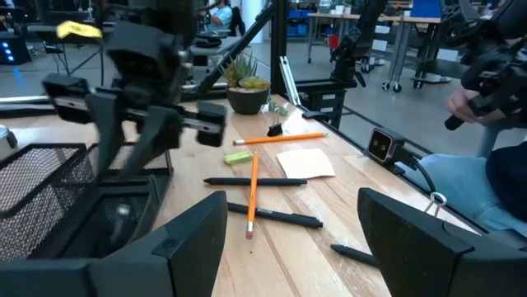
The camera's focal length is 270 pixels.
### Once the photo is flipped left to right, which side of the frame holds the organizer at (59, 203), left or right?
right

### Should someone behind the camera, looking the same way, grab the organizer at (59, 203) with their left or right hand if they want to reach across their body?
right

